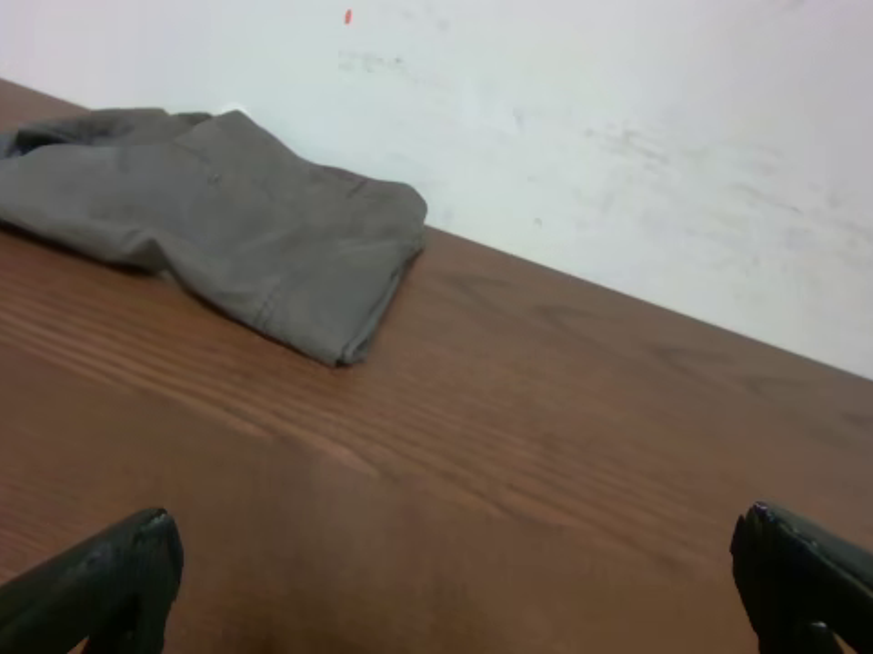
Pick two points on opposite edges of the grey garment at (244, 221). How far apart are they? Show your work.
True span ≈ 30.7 cm
Edges: (26, 127), (395, 286)
Span in pixels = √((395 - 26)² + (286 - 127)²) = 402 px
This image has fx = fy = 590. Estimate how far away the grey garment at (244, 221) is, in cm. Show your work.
Depth = focal length · true span / span in pixels = 590 · 30.7 / 402 = 45.1 cm
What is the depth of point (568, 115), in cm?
53.8
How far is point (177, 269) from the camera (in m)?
0.378
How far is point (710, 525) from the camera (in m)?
0.365
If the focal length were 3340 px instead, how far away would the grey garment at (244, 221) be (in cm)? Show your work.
Depth = focal length · true span / span in pixels = 3340 · 30.7 / 402 = 255.1 cm
